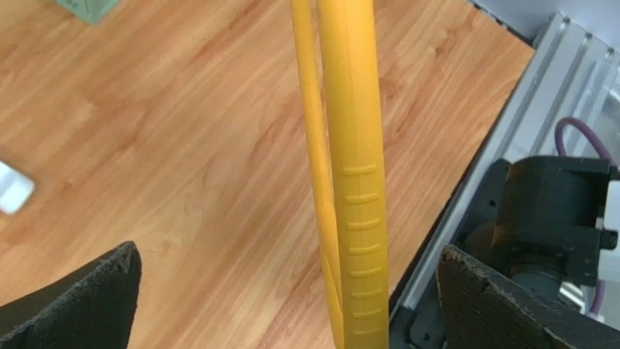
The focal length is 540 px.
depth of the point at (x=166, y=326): 399 millimetres
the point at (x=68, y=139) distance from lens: 430 millimetres
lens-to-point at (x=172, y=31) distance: 490 millimetres
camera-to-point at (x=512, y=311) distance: 101 millimetres
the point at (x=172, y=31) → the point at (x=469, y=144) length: 297 millimetres
